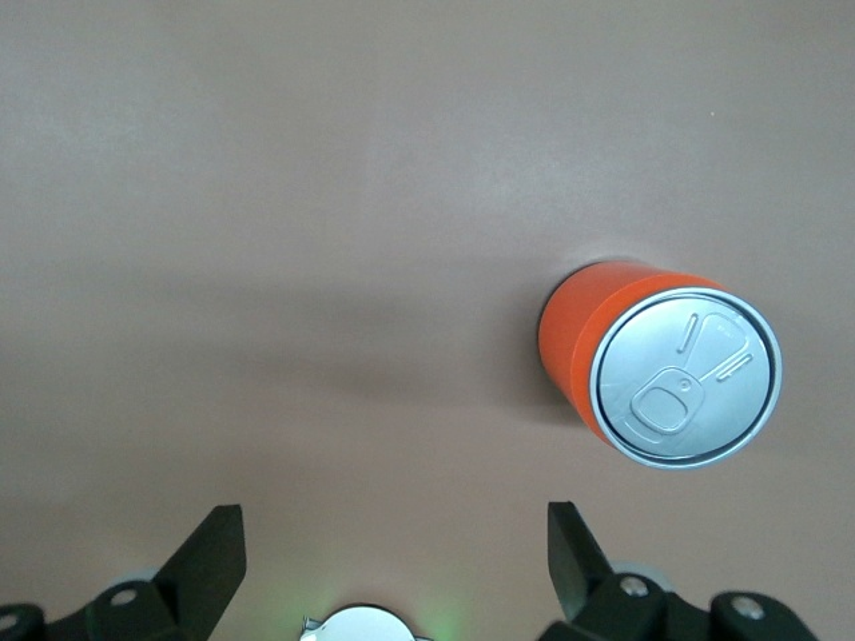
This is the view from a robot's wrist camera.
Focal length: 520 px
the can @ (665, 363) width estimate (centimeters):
16.6
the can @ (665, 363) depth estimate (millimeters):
448
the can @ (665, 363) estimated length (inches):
10.0
